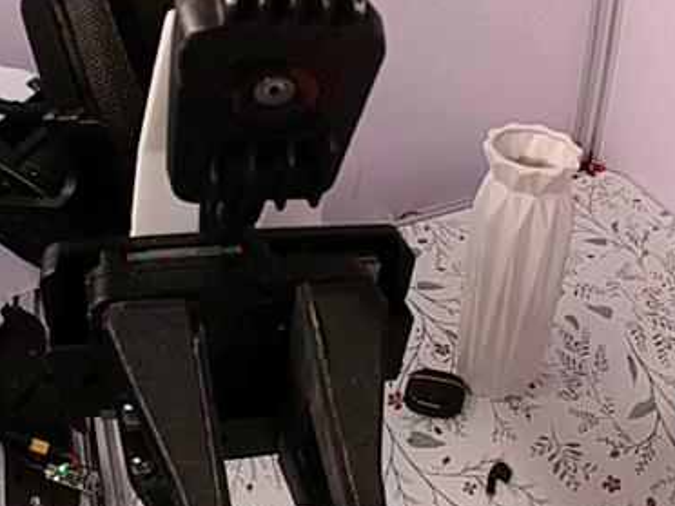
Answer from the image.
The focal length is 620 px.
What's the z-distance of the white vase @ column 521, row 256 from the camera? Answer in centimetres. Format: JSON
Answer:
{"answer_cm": 43.4}
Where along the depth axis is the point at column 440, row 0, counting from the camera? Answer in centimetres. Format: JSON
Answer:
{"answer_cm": 66.0}
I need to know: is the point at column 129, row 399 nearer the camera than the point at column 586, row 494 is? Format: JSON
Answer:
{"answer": true}
